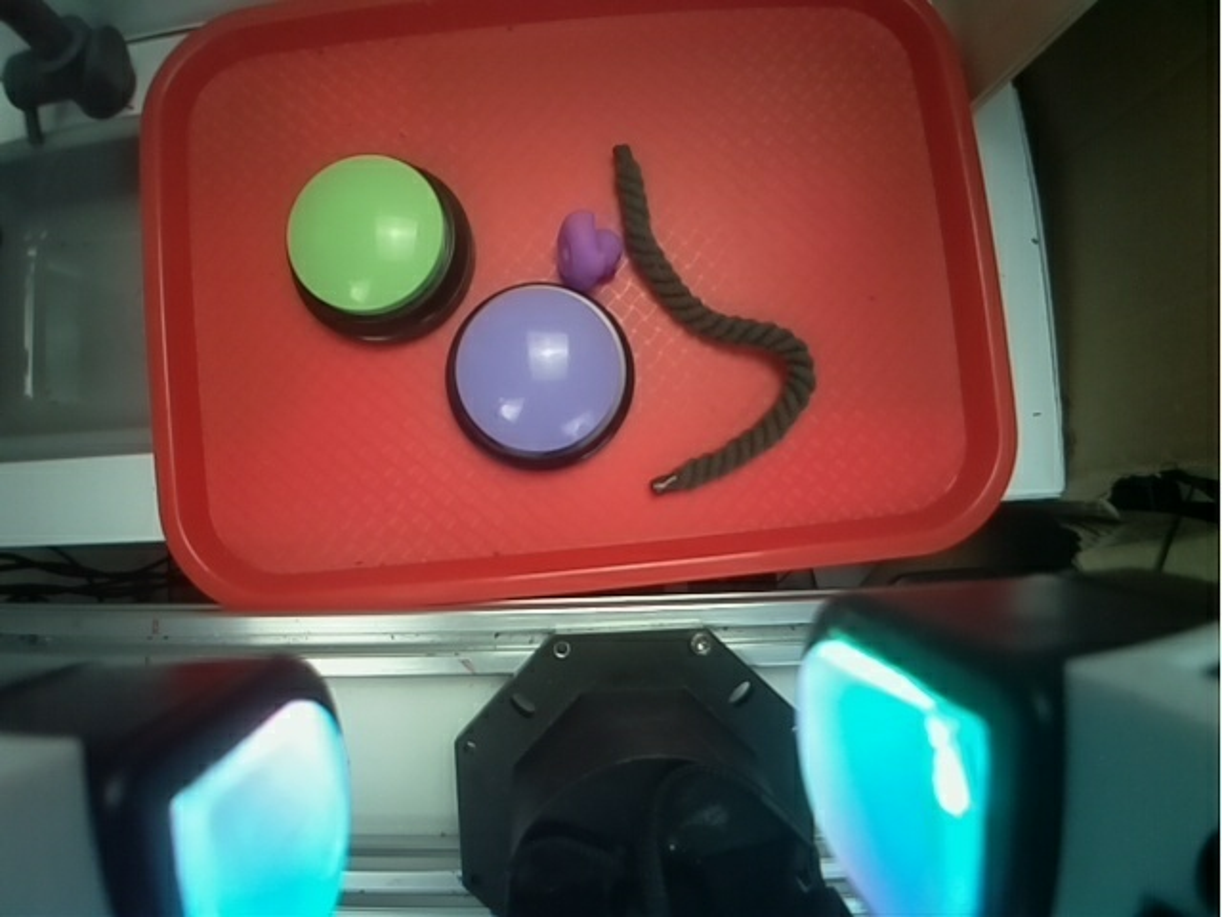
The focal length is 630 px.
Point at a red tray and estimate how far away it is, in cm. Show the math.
Location: (382, 535)
Edges: (146, 315), (994, 270)
Apparent size = √((994 - 146)² + (315 - 270)²) = 849 px
True size ≈ 41.0 cm
Depth = focal length · true size / apparent size = 630 · 41.0 / 849 = 30.4 cm
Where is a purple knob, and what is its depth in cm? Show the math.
Location: (587, 249)
Edges: (589, 213), (589, 291)
Apparent size = 291 - 213 = 78 px
True size ≈ 3.4 cm
Depth = focal length · true size / apparent size = 630 · 3.4 / 78 = 27.5 cm
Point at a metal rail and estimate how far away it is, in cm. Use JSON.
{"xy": [573, 619], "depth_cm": 28.2}
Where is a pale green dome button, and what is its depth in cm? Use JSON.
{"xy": [369, 234], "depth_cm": 26.9}
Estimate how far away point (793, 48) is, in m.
0.310
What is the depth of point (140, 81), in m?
0.305
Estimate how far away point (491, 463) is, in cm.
29.9
